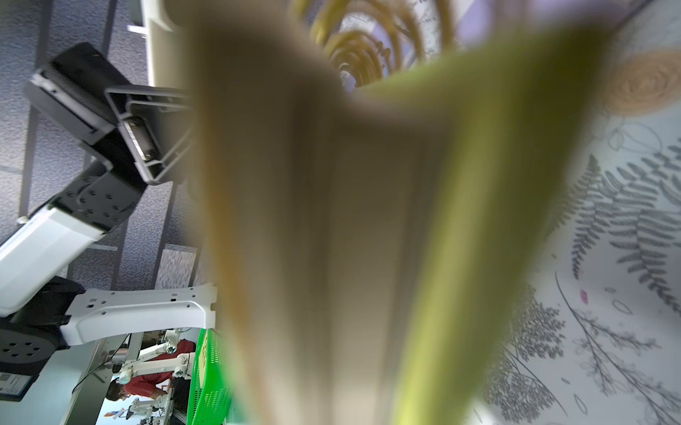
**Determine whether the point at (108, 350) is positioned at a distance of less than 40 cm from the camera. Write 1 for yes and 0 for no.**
0

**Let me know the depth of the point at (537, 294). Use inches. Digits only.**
6.7

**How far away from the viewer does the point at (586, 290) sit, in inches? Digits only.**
5.9

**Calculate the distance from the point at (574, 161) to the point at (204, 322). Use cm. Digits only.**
52.1

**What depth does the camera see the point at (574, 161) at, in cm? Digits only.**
16.7

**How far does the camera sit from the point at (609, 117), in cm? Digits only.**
15.7

